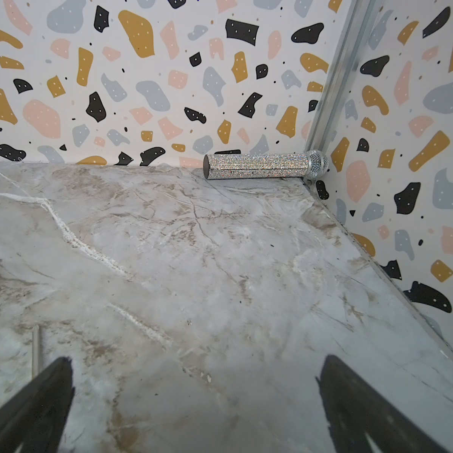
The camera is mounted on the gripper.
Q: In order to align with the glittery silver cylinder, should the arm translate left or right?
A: right
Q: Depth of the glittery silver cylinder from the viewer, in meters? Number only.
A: 0.430
